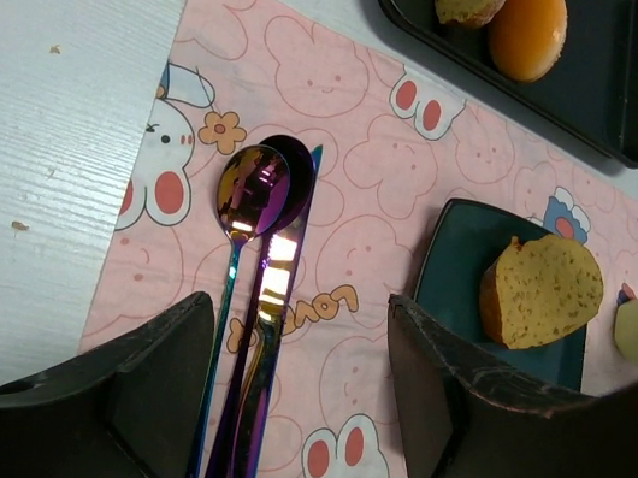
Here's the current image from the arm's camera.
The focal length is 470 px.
Input: does the pink placemat at (337,199) sit further than 30 inches away from the lens
Return a boolean.
Output: False
Input: Work out how far point (603,72) is from the camera's viewpoint.
Output: Around 18.7 inches.
Input: Determine whether point (461,378) or point (303,252) is closer to the camera.
Output: Going with point (461,378).
Input: Is point (249,453) farther from the camera than point (367,183), or is it the other way around?
Output: I think point (367,183).
